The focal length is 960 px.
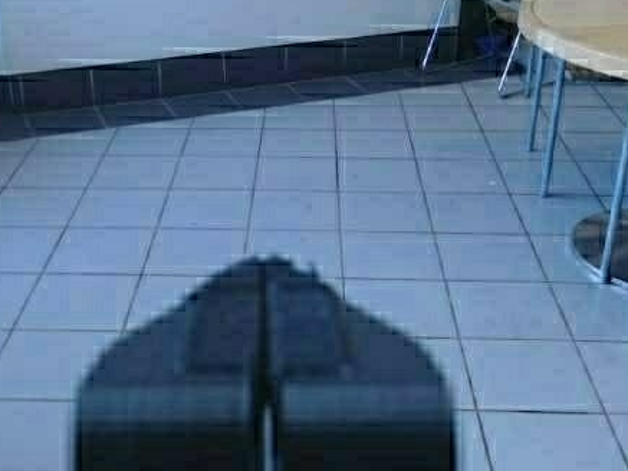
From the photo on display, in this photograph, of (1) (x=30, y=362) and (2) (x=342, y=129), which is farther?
(2) (x=342, y=129)

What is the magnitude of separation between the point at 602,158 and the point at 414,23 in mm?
1036

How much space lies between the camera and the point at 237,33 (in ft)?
11.576

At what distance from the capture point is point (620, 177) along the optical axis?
2280 mm

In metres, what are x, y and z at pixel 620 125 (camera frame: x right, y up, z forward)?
(1.044, 0.376, 3.305)

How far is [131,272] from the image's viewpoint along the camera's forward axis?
8.083 ft

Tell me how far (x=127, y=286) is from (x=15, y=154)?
3.160ft

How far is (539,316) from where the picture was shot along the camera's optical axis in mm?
2279

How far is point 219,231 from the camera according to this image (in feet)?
8.700

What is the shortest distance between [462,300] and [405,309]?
0.144 metres

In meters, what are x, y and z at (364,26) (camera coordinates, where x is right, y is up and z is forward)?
(0.192, 0.802, 3.674)

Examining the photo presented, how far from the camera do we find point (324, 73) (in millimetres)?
3701

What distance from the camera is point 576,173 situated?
2.974 m

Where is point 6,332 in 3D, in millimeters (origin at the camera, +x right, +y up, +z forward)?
(-728, -230, 2236)

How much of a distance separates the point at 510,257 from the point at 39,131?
170.3cm

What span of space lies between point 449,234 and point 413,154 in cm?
53.6

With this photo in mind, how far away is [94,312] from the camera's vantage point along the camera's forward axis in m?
2.305

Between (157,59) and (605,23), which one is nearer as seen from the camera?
(605,23)

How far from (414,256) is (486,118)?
39.67 inches

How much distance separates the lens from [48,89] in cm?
339.8

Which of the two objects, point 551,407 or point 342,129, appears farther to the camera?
point 342,129
